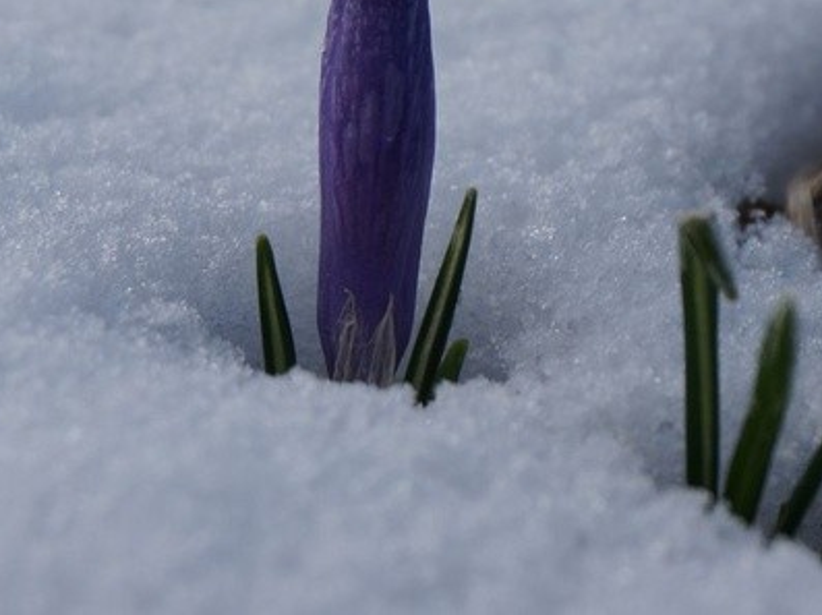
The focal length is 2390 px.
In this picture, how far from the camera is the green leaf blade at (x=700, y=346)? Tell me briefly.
Its depth is about 21.6 cm.
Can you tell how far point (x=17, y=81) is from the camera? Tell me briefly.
Its depth is about 27.3 cm.
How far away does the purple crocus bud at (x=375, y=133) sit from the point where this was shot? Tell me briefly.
The depth is 23.1 cm.
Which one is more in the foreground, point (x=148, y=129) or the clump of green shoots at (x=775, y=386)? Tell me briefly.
Pretty sure it's the clump of green shoots at (x=775, y=386).
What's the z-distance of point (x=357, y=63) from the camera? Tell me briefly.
It's 23.1 cm away.
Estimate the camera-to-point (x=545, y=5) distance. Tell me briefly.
I'd say 30.8 cm.
